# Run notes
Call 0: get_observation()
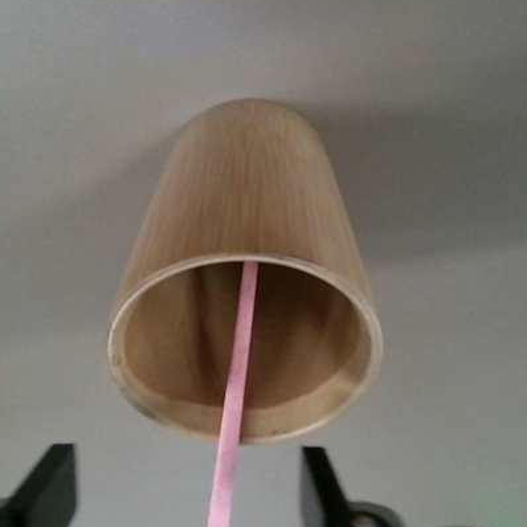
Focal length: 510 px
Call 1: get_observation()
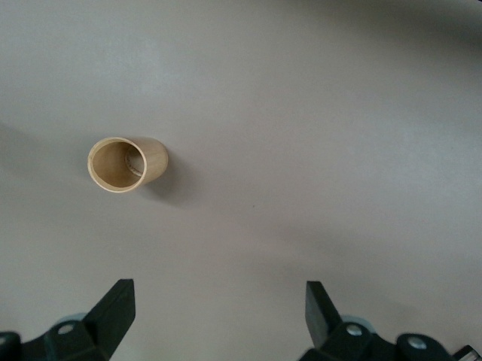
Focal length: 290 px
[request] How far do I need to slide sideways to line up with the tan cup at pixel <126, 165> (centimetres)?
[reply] left by 20.0
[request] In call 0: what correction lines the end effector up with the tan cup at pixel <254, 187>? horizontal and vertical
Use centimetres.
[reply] right by 2.1, up by 9.0
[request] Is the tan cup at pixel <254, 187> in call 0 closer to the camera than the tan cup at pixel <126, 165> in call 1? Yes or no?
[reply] yes
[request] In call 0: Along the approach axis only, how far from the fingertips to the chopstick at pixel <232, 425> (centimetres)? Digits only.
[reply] 1.5
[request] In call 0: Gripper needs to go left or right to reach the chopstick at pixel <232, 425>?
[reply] right
